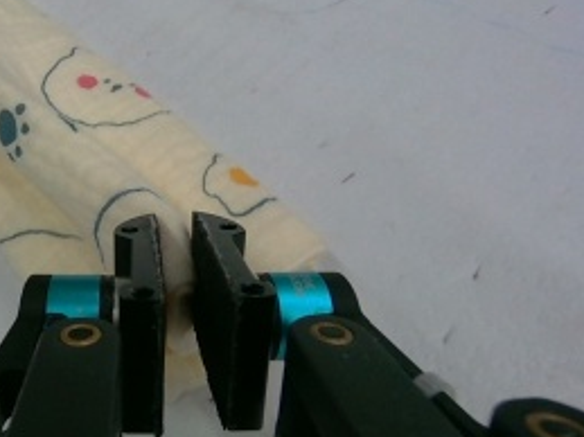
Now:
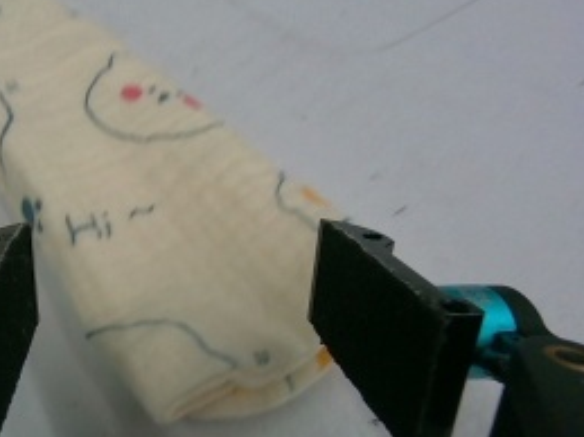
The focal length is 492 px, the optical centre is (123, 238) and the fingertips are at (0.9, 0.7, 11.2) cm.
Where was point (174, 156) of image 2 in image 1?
[118, 141]
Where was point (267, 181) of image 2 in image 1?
[198, 165]
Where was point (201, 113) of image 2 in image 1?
[149, 102]
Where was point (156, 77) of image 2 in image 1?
[110, 72]
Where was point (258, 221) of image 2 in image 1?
[181, 206]
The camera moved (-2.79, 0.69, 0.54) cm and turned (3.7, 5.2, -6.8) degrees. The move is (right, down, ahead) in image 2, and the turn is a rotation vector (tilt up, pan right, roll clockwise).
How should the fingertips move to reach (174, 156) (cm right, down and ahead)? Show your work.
In image 1: (118, 141)
Lens distortion: small
With the camera's turn undone = (118, 141) rotated by (-3.7, -5.2, 6.8) degrees = (83, 171)
Disparity in x = 83 − 174 = -91 px
Pixels from centre = 83 − 123 = -40 px
Depth = (focal length × move right − pixels from centre × move ahead) / disparity = (492 × (-2.79) − (-40) × 0.54) / (-91) = (-1372.68 − (-21.6)) / (-91) = -1351.08 / (-91) = 14.8 cm
Right of the camera = (x − centre x) × depth / focal length = (174 − 123) × 14.8 / 492 = 1.5 cm
Down from the camera = (y − centre y) × depth / focal length = (156 − 238) × 14.8 / 492 = -2.5 cm
From the fingertips = (right, down, depth) − fingertips = (1.5, -2.5, 14.8) − (0.9, 0.7, 11.2) = (0.6, -3.2, 3.6) cm
Between the fingers? no
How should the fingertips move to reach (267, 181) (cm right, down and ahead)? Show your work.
In image 1: (198, 165)
Lens distortion: small
With the camera's turn undone = (198, 165) rotated by (-3.7, -5.2, 6.8) degrees = (159, 204)
Disparity in x = 159 − 267 = -108 px
Pixels from centre = 159 − 123 = 36 px
Depth = (focal length × move right − pixels from centre × move ahead) / disparity = (492 × (-2.79) − 36 × 0.54) / (-108) = (-1372.68 − 19.44) / (-108) = -1392.12 / (-108) = 12.9 cm
Right of the camera = (x − centre x) × depth / focal length = (267 − 123) × 12.9 / 492 = 3.8 cm
Down from the camera = (y − centre y) × depth / focal length = (181 − 238) × 12.9 / 492 = -1.5 cm
From the fingertips = (right, down, depth) − fingertips = (3.8, -1.5, 12.9) − (0.9, 0.7, 11.2) = (2.9, -2.2, 1.7) cm
Between the fingers? no
